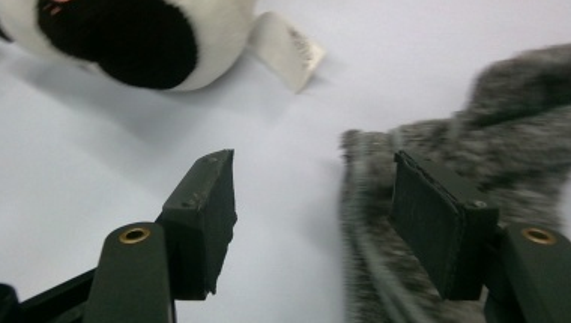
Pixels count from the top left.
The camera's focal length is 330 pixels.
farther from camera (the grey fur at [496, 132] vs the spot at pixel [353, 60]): the spot at pixel [353, 60]
